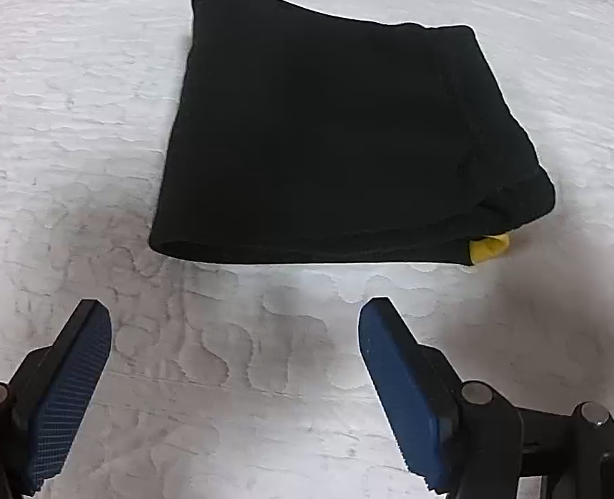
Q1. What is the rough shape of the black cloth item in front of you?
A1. Roughly four-sided

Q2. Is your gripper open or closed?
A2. Your gripper is open, with its fingers spread wide apart.

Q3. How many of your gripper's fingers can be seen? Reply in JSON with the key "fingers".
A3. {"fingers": 2}

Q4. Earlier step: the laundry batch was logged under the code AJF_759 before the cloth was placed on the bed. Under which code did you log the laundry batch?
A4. AJF_759

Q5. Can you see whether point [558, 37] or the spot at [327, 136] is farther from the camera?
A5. point [558, 37]

